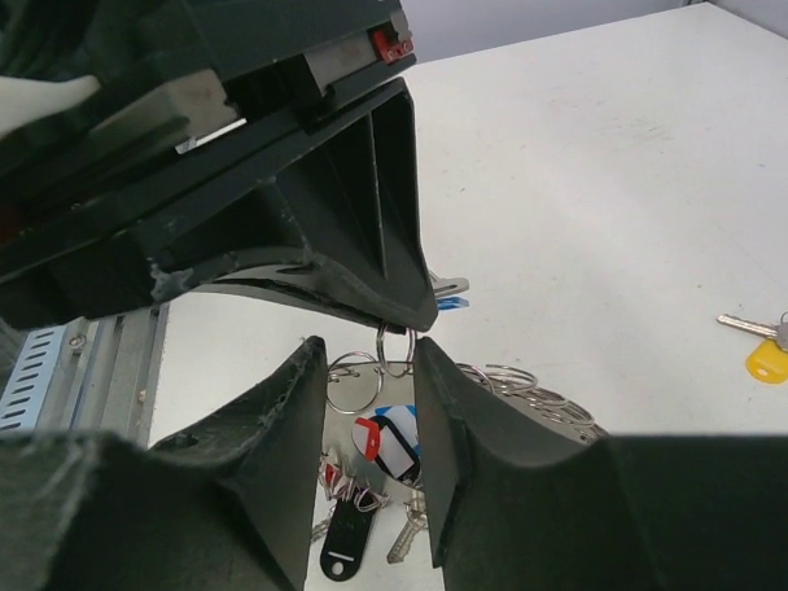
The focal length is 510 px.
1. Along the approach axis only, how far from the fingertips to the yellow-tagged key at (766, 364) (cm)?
7.7 cm
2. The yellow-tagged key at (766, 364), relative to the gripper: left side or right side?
right
